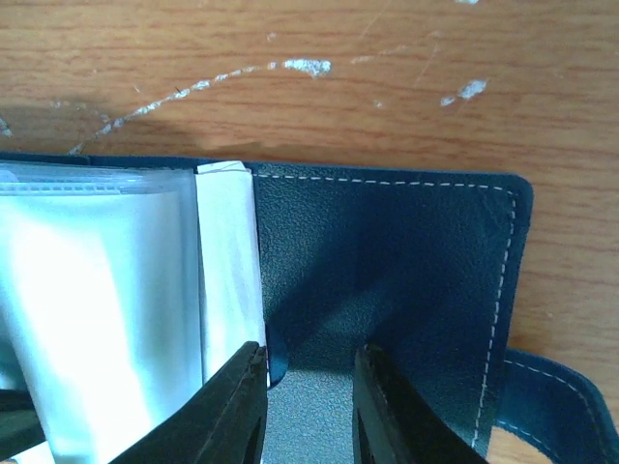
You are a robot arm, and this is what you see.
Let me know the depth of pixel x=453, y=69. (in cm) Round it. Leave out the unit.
8
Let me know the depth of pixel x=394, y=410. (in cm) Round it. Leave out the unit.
6
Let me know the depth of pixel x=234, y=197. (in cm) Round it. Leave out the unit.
9
